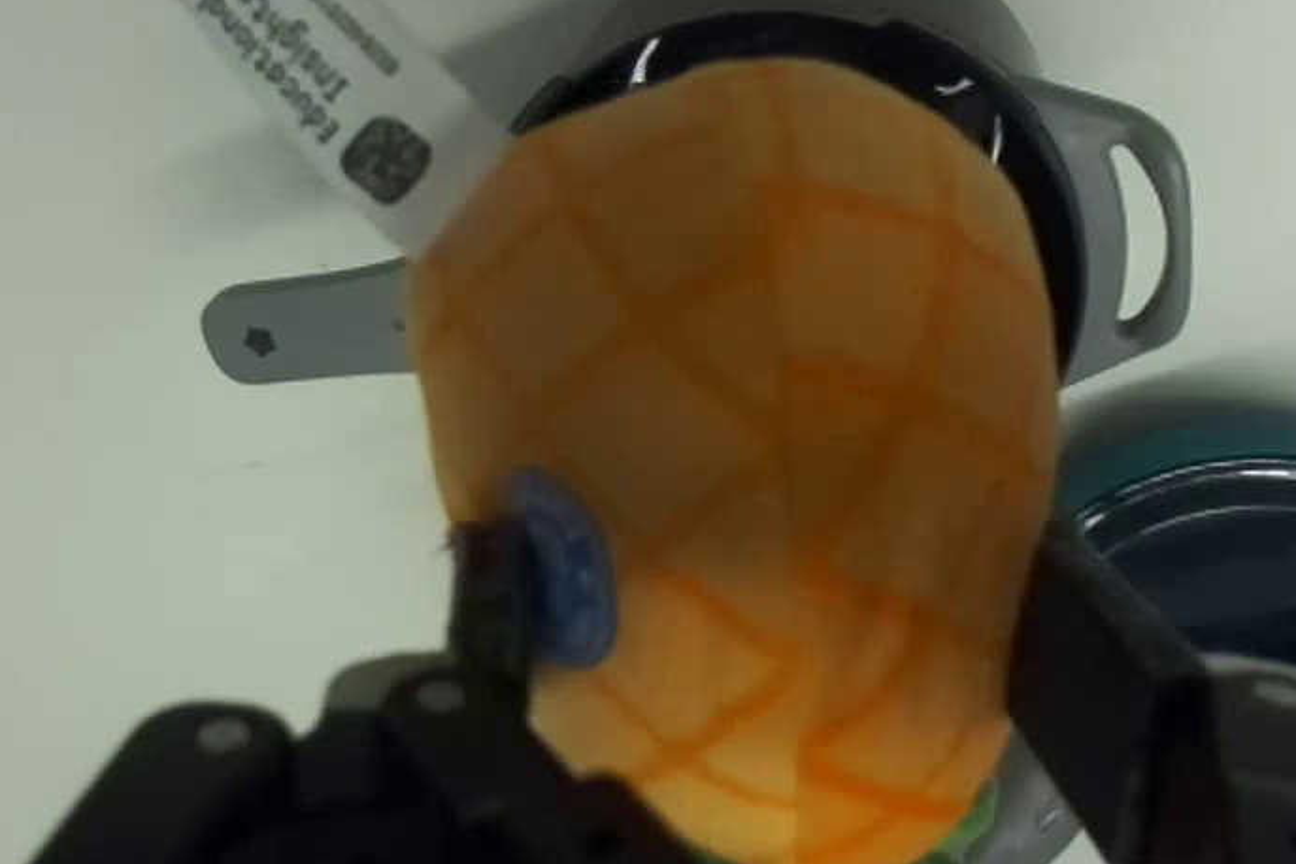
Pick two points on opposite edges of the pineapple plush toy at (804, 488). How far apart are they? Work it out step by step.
Real size ~ 7.2 cm
Endpoints: (438, 488), (1051, 488)
Size in the image = 1051 - 438 = 613 px
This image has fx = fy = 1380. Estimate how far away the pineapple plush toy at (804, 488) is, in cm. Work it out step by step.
Distance = focal length * real size / size in the image = 1380 * 7.2 / 613 = 16.2 cm
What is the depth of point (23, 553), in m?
0.45
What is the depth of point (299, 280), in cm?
31.5
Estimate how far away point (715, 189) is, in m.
0.16
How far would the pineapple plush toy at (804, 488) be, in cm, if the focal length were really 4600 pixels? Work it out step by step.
Distance = focal length * real size / size in the image = 4600 * 7.2 / 613 = 54.0 cm
